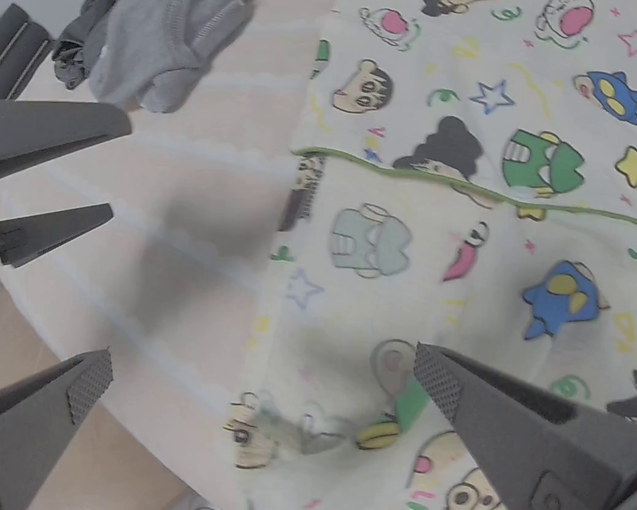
Between the spot at pixel (271, 51) and the spot at pixel (164, 285), the nearer to the camera turns out to be the spot at pixel (164, 285).
Straight-line distance, the spot at pixel (331, 199) to the spot at pixel (396, 68): 11 cm.
The z-distance from the camera to the spot at pixel (162, 222) is 24 cm.
The real-world distance between the spot at pixel (271, 51) and the spot at pixel (162, 222) is approximately 19 cm.
The spot at pixel (428, 58) sits 19 cm from the camera.
